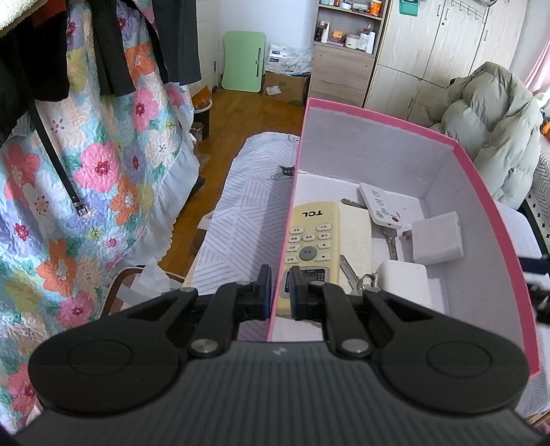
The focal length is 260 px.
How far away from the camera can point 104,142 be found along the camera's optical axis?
0.566m

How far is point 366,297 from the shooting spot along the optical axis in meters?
0.086

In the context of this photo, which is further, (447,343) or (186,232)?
(186,232)

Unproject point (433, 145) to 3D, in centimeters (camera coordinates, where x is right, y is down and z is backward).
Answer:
(19.9, -8.5, -27.4)

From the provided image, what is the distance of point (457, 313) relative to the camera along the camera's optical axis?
0.686ft

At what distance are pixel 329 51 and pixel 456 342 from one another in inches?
79.07

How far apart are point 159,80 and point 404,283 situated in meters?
1.006

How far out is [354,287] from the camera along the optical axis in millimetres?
220

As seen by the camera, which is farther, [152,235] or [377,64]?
[377,64]

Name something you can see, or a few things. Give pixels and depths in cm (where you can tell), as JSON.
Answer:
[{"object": "cream remote", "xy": [311, 240], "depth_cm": 24.0}, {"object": "pink box", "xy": [481, 192], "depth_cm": 20.8}, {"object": "white charger cube", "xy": [437, 238], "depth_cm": 23.6}, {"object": "white key fob", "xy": [380, 206], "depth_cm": 30.6}, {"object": "white block", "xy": [402, 278], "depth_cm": 21.7}, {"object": "key ring", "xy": [364, 276]}]

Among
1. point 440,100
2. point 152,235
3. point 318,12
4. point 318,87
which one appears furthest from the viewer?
point 318,87

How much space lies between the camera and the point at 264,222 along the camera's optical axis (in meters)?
0.279

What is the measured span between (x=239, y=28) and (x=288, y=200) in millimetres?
2220

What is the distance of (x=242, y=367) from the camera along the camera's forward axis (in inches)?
2.05

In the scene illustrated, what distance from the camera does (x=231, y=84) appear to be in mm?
2219

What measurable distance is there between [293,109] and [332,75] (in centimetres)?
45.0

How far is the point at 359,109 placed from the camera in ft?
0.879

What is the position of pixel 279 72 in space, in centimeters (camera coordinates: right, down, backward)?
(1.8, -117.0, -191.6)
